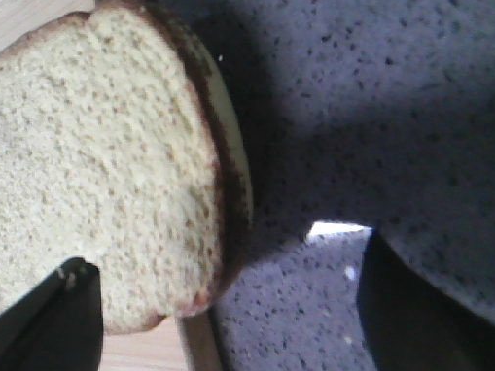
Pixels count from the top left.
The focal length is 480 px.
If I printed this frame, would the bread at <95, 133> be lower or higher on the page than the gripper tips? higher
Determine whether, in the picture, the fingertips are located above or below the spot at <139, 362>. above
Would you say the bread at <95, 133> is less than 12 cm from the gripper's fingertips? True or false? true
